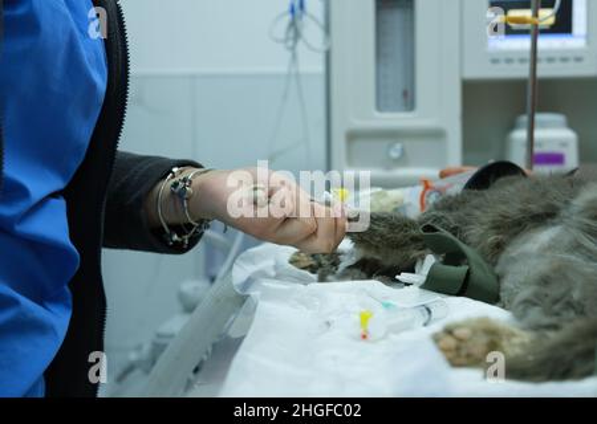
The plastic container at x=545, y=143 — depth? Measure in meters. -> 1.64 metres
what is distance between the beaded bracelet at x=183, y=198 and the plastic container at x=545, y=143
Measure in meters. -> 0.88 metres
From this vantage point, how far off is the beaded bracelet at x=183, y=198? Measure in meters. -> 0.96 metres
Estimate the distance from the camera to the spot at x=560, y=61. Measure in meters. -> 1.64 metres
Which has the lower depth value, the spot at x=204, y=260 or the spot at x=36, y=20? -> the spot at x=36, y=20
For this image, determine the depth of the spot at x=288, y=345. Measure in meters. -> 0.72 metres
How long would a straight line from the spot at x=288, y=345 to the spot at x=36, y=20 be? Measure in meters. -> 0.37 metres
The spot at x=560, y=61 to the spot at x=204, y=260, how far? Measure in meters. -> 0.79 metres
